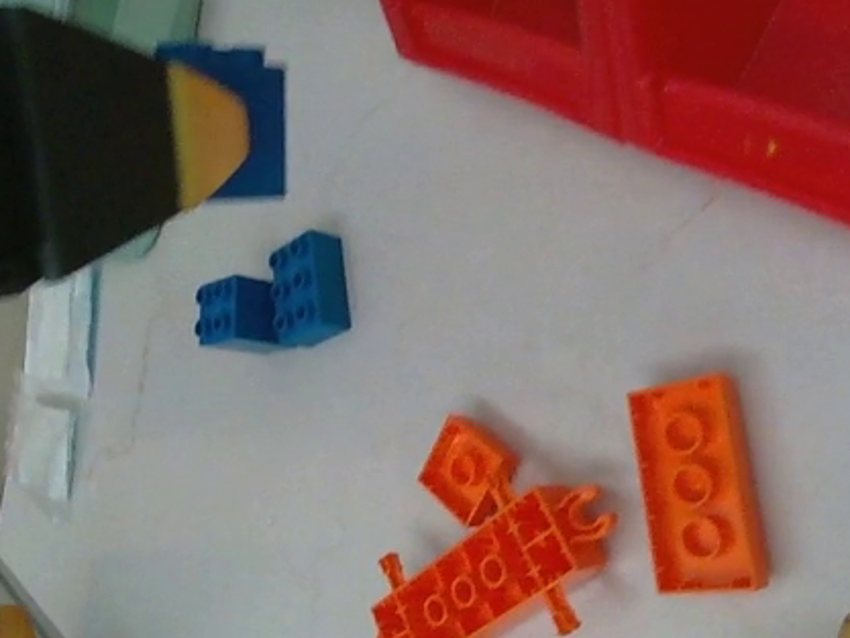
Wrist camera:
1. What's the end-to-end length of the blue lego @ (x=312, y=310) in metres?
0.053
2. Before I do anything, I need to know how wide the blue lego @ (x=312, y=310) is. Report lengths in metres.
0.037
3. Quick one: depth of the blue lego @ (x=312, y=310) in metres?
0.368
